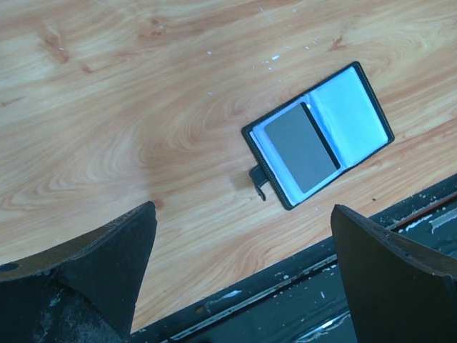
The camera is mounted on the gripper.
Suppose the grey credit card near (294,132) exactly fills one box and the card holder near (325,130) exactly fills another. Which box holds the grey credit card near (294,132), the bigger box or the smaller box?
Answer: the smaller box
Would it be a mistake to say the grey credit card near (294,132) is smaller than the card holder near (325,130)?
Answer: no
